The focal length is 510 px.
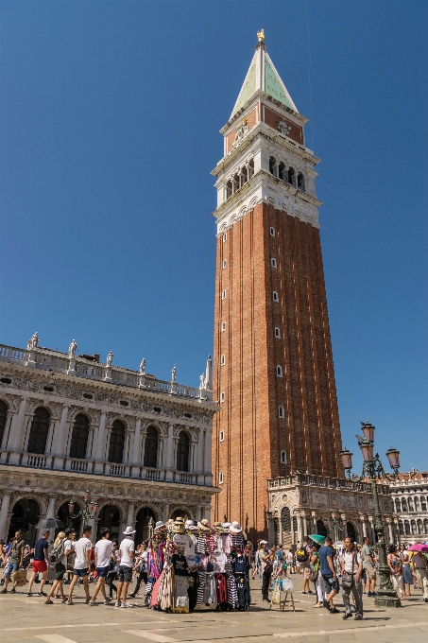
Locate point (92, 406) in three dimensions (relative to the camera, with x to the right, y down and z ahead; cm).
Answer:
(-722, 501, 3025)

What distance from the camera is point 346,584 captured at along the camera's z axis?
1211 centimetres

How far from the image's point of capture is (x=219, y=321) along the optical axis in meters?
49.5

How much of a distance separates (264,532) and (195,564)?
26.1m

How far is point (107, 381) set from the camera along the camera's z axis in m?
31.0

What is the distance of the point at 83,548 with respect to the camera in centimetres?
1242

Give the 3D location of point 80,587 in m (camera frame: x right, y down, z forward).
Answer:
(-4.64, 9.26, 17.77)

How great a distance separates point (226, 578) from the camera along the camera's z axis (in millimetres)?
12945

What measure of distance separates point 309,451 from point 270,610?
2855 centimetres

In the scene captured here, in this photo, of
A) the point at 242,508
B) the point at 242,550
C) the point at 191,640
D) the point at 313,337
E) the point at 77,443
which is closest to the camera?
the point at 191,640

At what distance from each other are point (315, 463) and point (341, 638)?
33.7 m

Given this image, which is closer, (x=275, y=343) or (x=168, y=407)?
(x=168, y=407)

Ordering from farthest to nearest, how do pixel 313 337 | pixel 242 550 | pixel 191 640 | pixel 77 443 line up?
pixel 313 337 → pixel 77 443 → pixel 242 550 → pixel 191 640

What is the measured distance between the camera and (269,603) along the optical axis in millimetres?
15688

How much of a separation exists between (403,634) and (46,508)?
21683 millimetres

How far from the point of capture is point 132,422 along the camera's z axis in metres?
31.6

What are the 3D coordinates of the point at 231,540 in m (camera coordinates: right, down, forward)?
(0.44, 5.62, 13.11)

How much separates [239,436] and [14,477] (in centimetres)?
2006

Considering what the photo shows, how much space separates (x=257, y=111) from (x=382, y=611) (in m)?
50.0

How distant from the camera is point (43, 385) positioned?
2892 cm

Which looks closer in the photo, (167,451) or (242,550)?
(242,550)

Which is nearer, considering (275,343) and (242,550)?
(242,550)

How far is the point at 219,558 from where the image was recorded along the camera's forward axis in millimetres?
12930
